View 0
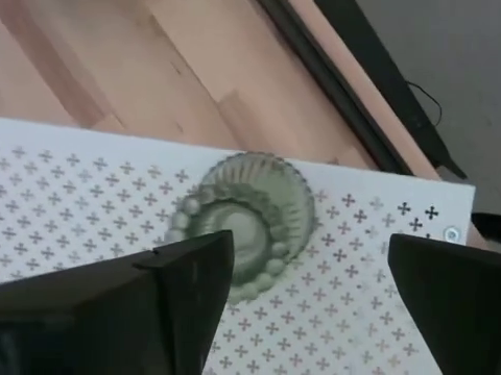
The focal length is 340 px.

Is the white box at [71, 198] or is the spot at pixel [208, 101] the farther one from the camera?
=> The spot at pixel [208, 101]
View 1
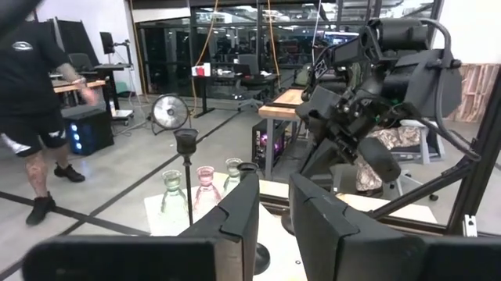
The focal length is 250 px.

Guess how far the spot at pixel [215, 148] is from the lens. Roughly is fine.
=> 3378 mm
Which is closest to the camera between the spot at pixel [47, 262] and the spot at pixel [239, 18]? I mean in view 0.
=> The spot at pixel [47, 262]
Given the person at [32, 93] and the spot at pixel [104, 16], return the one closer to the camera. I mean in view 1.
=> The person at [32, 93]
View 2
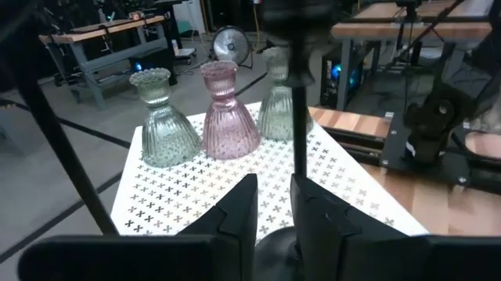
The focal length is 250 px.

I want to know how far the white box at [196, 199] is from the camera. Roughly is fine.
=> 234 mm
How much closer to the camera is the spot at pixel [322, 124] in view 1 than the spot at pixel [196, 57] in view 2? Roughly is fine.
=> 3880 mm
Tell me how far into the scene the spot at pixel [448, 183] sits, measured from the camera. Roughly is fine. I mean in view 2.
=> 411 mm
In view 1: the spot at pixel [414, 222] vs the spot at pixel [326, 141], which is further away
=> The spot at pixel [414, 222]
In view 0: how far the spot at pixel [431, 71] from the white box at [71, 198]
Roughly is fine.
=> 1238 mm
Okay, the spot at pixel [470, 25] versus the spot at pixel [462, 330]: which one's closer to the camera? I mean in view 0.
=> The spot at pixel [462, 330]
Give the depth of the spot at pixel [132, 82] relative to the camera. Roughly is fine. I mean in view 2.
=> 255 mm
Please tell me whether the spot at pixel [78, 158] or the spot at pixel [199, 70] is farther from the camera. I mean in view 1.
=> The spot at pixel [199, 70]
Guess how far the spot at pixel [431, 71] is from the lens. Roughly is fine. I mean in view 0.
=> 1117 mm
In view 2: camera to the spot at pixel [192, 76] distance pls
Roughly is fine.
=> 3614 mm
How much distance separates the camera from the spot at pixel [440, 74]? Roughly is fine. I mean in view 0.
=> 1114 mm
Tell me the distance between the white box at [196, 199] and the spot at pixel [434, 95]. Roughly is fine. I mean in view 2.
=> 369 mm
